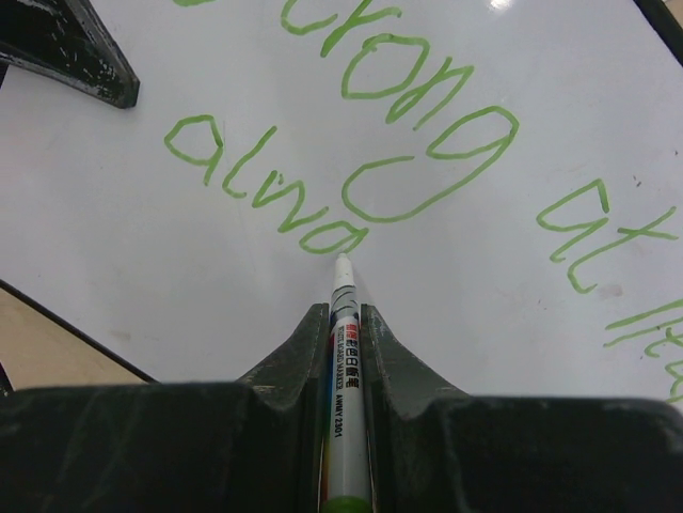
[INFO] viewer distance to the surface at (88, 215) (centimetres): 20.0
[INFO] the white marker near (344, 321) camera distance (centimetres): 13.7
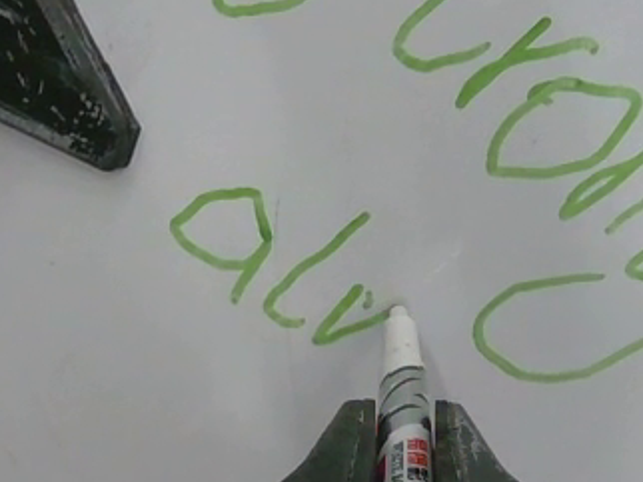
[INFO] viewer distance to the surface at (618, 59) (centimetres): 16.1
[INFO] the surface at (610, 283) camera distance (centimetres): 17.5
